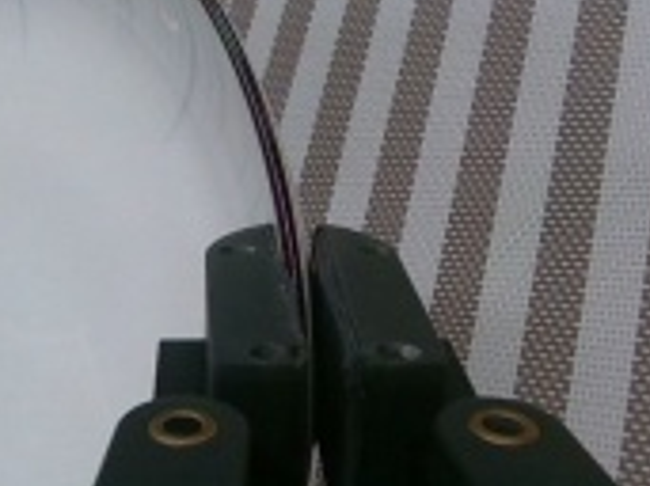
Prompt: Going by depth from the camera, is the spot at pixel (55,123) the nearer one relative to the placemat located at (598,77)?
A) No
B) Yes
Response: B)

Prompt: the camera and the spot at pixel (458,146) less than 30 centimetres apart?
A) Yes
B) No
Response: A)

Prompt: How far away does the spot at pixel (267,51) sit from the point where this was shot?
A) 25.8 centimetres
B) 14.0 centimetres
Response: A)

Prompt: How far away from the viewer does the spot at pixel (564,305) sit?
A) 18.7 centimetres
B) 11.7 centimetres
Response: A)

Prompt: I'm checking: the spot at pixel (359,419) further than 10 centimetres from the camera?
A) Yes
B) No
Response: B)

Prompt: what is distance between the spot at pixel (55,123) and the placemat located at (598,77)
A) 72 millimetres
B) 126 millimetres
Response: B)

